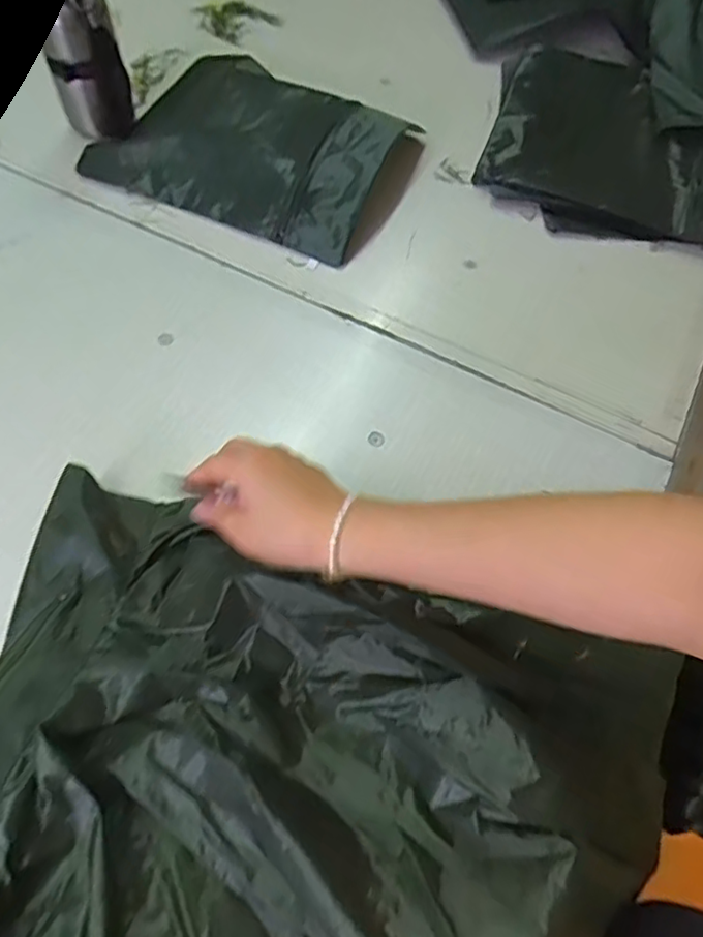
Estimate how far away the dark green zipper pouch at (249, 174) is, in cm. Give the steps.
Edges: (85, 146), (350, 242)
True size ≈ 30.8 cm
Size in the image = √((350 - 85)² + (242 - 146)²) = 282 px
Focal length ≈ 660 px
Depth = focal length × true size / size in the image = 660 × 30.8 / 282 = 72.1 cm
